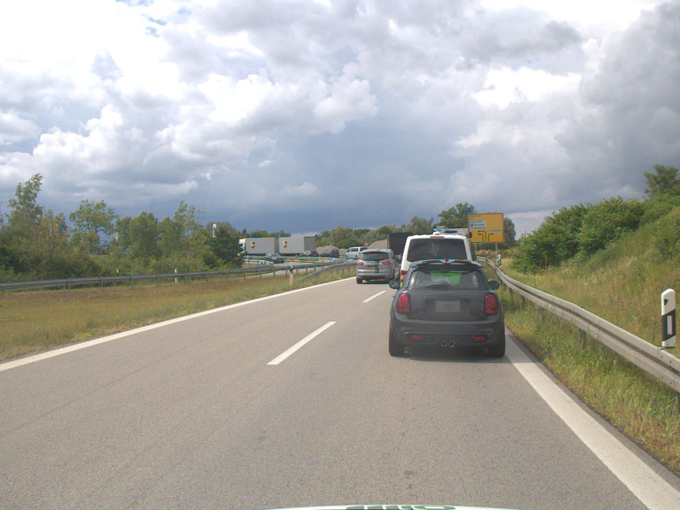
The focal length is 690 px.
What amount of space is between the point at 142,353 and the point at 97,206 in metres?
64.8

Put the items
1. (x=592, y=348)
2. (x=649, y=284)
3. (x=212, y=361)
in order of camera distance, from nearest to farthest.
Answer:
(x=592, y=348) → (x=212, y=361) → (x=649, y=284)

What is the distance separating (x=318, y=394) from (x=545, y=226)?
51038mm

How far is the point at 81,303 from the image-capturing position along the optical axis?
3819 centimetres

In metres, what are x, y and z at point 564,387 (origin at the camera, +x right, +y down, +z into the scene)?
(2.58, 1.45, 7.83)

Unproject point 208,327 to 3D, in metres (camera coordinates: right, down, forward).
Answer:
(-2.74, 1.44, 14.36)

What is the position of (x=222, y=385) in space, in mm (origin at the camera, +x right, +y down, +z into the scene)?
(-1375, 1450, 8074)

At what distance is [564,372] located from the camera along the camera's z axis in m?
8.70

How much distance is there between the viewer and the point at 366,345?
38.0ft

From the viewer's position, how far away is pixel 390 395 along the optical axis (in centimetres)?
756

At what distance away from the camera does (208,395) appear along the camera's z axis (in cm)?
748

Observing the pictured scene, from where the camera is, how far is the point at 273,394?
747cm

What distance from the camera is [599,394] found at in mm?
7184

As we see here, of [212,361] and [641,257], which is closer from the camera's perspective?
[212,361]

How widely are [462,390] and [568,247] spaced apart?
159 ft

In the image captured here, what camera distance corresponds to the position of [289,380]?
329 inches

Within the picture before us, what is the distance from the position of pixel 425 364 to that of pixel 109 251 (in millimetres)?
74156

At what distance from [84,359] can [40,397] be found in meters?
2.64

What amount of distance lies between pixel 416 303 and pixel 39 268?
51913 mm

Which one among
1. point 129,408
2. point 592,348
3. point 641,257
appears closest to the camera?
point 129,408

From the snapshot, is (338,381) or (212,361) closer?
(338,381)

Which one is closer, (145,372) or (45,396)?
(45,396)

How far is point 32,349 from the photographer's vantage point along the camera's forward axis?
36.2 feet
